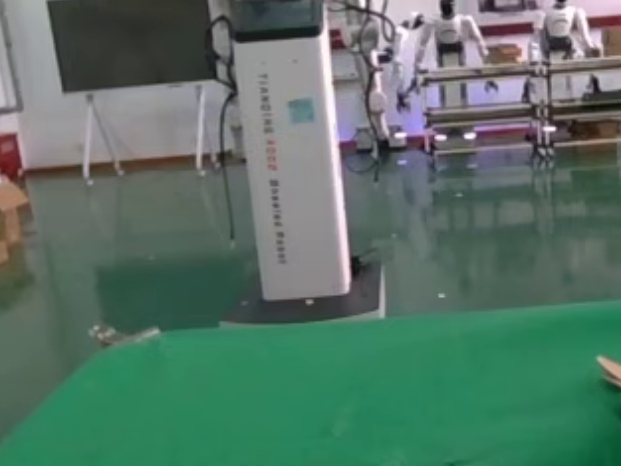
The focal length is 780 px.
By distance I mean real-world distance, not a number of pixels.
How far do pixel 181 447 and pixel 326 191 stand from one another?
2.262 meters

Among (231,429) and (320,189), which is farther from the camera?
(320,189)

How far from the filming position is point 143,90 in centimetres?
689.0

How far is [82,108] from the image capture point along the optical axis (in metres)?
7.126

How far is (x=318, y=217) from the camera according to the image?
2.940m

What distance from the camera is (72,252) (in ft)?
15.224

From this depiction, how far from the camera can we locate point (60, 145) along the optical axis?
721.7 cm

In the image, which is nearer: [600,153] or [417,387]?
[417,387]

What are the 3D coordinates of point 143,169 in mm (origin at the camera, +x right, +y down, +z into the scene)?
(-1434, -548, 6996)

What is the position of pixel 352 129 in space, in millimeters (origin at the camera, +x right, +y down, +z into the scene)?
(337, -804, 6136)

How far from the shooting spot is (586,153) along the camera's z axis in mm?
5431

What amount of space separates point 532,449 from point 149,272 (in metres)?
3.751

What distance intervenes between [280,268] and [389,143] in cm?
322.0

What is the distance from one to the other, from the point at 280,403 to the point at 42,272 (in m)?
3.905

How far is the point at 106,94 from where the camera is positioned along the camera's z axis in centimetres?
695.7

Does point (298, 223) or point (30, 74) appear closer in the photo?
point (298, 223)

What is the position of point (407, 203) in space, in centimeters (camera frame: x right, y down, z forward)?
(59.9, -18.0, 473.4)

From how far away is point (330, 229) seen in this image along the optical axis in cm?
296.0

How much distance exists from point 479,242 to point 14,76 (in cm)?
495.3

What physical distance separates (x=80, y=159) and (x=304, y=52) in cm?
489.3

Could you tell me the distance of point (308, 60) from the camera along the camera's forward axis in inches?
110.14

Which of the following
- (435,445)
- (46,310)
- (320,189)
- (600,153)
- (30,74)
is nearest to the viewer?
(435,445)

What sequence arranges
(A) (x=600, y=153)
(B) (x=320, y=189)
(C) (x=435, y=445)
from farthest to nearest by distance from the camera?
1. (A) (x=600, y=153)
2. (B) (x=320, y=189)
3. (C) (x=435, y=445)
